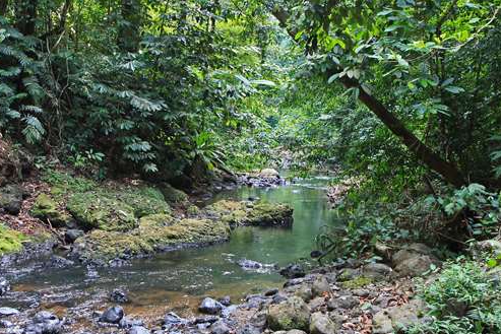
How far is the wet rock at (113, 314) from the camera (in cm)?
539.5
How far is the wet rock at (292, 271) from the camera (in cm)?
750.8
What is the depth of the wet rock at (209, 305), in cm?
581.6
